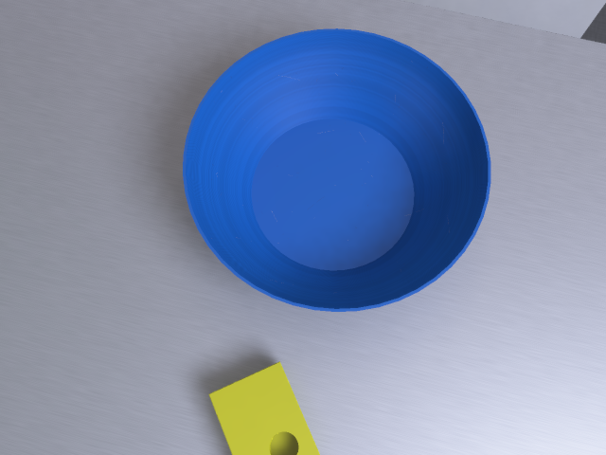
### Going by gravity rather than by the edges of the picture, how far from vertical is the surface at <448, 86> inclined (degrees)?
approximately 22°

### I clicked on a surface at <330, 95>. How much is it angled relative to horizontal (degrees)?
approximately 52°

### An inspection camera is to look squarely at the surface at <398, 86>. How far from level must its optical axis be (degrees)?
approximately 34°

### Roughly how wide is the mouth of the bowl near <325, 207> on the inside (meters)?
approximately 0.195 m

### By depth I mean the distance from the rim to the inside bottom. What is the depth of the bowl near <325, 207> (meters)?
approximately 0.057 m

